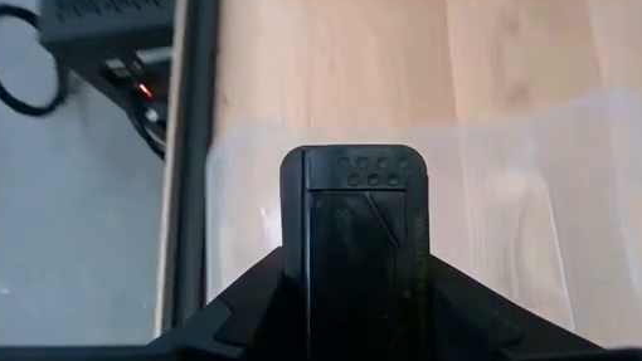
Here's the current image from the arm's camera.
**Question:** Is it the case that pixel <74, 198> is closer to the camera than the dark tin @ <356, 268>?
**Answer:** no

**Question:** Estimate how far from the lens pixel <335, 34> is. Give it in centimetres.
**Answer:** Approximately 28.1 cm.

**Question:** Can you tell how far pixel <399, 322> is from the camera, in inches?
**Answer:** 3.0 in or so.

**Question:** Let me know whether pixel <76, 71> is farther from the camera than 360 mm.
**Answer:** yes

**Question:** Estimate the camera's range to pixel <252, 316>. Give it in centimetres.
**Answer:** About 6.6 cm.

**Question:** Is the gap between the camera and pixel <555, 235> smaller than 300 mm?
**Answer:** yes

